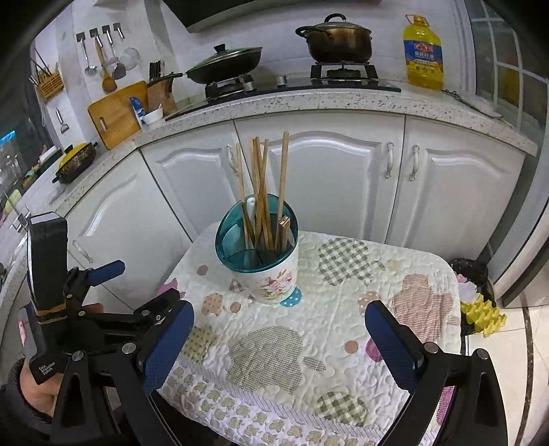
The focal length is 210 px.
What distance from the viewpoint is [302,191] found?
628 mm

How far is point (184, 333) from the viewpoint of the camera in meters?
0.10

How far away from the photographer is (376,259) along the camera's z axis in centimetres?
36.3

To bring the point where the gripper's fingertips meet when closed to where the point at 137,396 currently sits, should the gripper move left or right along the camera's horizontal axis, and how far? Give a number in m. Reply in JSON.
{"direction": "left", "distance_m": 0.045}

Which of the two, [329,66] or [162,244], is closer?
[329,66]

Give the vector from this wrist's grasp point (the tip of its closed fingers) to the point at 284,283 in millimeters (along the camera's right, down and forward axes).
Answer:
(12, 23, 181)

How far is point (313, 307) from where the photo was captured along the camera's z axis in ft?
1.09

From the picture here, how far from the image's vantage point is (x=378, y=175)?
504mm

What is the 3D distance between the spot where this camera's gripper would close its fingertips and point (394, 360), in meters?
0.08

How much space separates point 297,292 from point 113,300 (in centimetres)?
72.0

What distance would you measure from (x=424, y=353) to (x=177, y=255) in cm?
105.1

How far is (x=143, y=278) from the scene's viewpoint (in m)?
0.76

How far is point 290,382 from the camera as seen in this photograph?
0.831 ft

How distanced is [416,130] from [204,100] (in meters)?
0.80

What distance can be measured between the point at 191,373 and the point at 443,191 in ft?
2.41

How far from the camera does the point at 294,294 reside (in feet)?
1.16

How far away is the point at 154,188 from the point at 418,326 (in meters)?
0.97

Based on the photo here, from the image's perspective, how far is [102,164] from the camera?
19.46 inches

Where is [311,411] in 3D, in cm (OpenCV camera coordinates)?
(4.8, 22.8, 21.9)

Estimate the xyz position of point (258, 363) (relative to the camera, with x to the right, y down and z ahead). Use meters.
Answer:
(-0.026, 0.180, 0.281)

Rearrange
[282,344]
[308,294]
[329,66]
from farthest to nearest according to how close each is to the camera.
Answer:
[329,66] → [308,294] → [282,344]

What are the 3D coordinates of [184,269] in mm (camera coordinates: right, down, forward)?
(-206, 57, 442)

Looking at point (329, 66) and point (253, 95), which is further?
point (329, 66)

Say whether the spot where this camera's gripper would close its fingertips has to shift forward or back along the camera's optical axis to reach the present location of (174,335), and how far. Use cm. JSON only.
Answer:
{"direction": "back", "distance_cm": 4.3}

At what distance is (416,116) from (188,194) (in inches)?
31.76

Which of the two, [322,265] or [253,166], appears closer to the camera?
[253,166]

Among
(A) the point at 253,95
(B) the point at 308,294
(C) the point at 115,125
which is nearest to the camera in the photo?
(B) the point at 308,294
